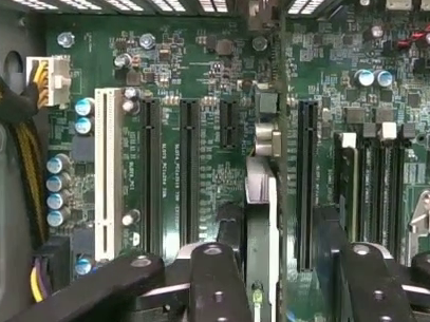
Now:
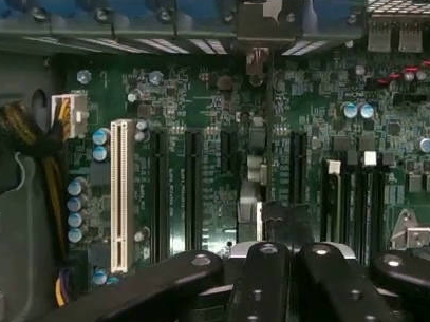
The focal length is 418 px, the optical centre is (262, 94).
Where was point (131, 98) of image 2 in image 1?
[119, 63]
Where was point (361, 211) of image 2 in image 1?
[378, 192]
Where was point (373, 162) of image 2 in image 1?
[392, 134]
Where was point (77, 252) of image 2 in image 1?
[58, 238]
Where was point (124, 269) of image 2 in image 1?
[110, 257]
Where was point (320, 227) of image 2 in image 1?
[333, 211]
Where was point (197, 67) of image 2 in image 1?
[193, 29]
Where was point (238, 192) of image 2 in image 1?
[241, 169]
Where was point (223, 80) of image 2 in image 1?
[222, 44]
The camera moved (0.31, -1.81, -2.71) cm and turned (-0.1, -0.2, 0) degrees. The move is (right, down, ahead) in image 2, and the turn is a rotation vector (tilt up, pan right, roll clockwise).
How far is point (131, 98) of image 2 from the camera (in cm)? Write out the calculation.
Same point in image 1: (119, 63)
Lens distortion: small
With the camera's turn undone = (119, 63) rotated by (0.1, 0.2, 0) degrees = (121, 62)
Shift in y = 62 - 98 = -36 px
Pixels from centre = 62 - 94 = -32 px
Depth = (focal length * move down - pixels from centre * move ahead) / shift = (418 * (-1.81) - (-32) * (-2.71)) / (-36) = (-756.58 - 86.72) / (-36) = -843.3 / (-36) = 23.4 cm
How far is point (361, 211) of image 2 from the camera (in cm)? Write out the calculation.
Same point in image 1: (378, 192)
Lens distortion: small
With the camera's turn undone = (378, 192) rotated by (0.1, 0.2, 0) degrees = (380, 191)
Shift in y = 191 - 211 = -20 px
Pixels from centre = 191 - 94 = 97 px
Depth = (focal length * move down - pixels from centre * move ahead) / shift = (418 * (-1.81) - 97 * (-2.71)) / (-20) = (-756.58 - (-262.87)) / (-20) = -493.71 / (-20) = 24.7 cm
